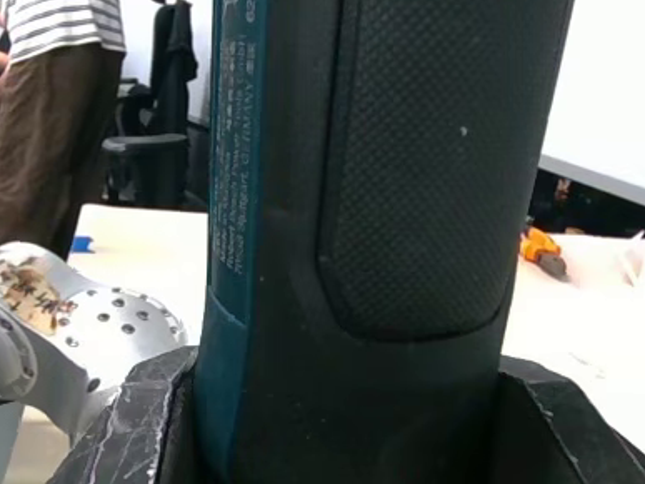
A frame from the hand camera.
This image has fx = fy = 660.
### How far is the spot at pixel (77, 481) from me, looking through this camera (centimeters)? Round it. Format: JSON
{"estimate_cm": 6}

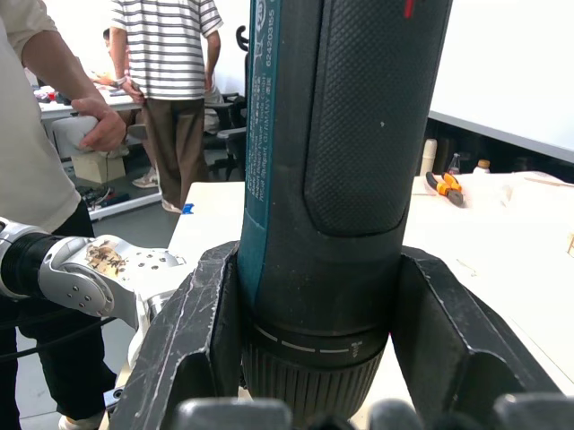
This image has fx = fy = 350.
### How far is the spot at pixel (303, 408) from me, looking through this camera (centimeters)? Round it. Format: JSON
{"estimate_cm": 8}

